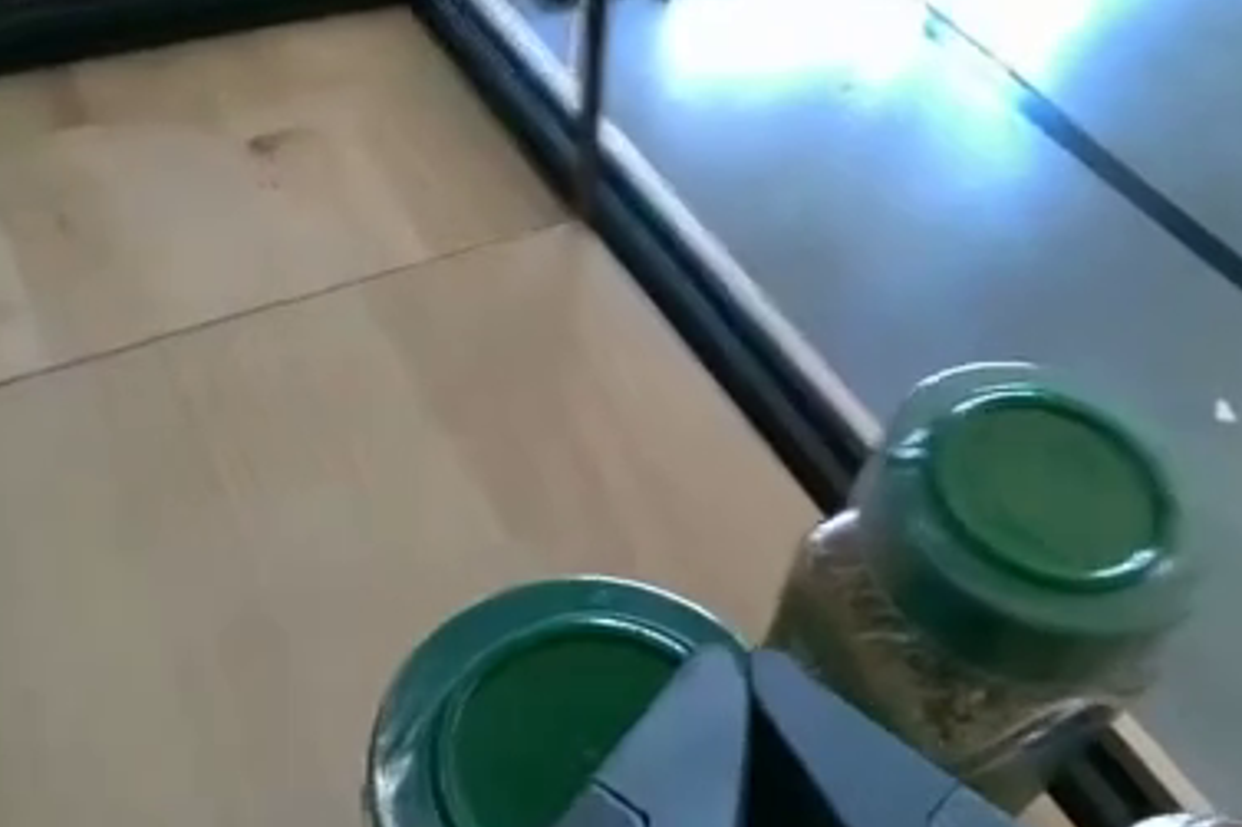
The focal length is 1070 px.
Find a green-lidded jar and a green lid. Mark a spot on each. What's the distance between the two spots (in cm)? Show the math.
Green-lidded jar: pixel (532, 683), depth: about 11.7 cm
Green lid: pixel (1022, 518), depth: about 13.1 cm
Offset across the image: about 6.2 cm
Depth offset = 13.1 - 11.7 = 1.4 cm
Total distance = sqrt(offset across the image^2 + depth offset^2) = sqrt(6.2^2 + 1.4^2) = 6.4 cm
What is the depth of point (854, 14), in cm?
219.2
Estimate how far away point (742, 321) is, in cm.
34.1
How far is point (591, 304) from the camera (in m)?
0.305
